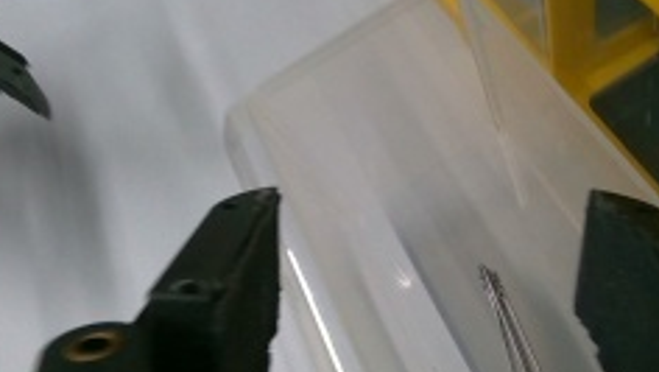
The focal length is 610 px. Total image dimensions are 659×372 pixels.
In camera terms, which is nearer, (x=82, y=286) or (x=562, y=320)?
(x=562, y=320)

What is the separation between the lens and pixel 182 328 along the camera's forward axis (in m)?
0.069

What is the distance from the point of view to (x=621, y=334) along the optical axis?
8.5 centimetres

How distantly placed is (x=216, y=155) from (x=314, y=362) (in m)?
0.120

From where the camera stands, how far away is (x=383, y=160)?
271mm

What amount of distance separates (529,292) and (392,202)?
0.069m

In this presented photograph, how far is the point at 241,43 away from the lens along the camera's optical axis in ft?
1.113

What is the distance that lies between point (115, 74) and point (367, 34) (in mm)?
234

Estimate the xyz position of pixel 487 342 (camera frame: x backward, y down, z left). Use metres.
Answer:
(-0.218, 0.057, -0.058)

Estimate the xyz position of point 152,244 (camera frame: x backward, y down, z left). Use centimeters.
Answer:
(-29.4, 2.8, 8.3)

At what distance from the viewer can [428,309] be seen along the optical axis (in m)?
0.232

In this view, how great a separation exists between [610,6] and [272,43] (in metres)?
0.182

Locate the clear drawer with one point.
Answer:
(367, 272)

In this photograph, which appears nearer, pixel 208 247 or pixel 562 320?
pixel 208 247

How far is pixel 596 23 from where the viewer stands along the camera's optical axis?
205 millimetres

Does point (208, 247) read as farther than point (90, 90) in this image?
No

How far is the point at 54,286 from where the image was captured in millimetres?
302

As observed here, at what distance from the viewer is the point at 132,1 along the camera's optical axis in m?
0.391
